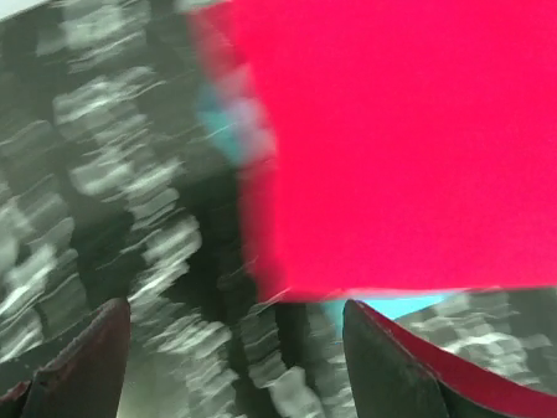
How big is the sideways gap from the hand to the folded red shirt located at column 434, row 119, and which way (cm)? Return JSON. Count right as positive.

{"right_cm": 12.6}

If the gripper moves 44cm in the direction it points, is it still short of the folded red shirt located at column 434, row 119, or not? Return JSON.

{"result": false}

